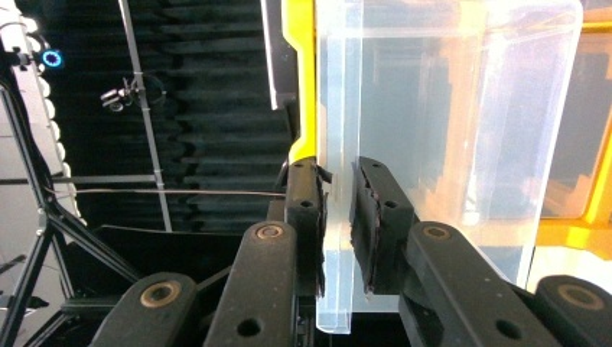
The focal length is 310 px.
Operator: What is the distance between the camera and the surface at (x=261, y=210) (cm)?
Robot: 221 centimetres
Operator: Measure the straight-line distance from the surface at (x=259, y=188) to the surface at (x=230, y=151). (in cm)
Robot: 32 centimetres
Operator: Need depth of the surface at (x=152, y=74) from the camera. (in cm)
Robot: 198 centimetres
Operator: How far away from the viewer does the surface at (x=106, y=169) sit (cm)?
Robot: 218 centimetres
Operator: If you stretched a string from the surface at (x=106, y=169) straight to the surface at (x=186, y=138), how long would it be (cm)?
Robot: 65 centimetres
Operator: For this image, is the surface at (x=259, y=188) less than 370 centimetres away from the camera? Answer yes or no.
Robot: Yes
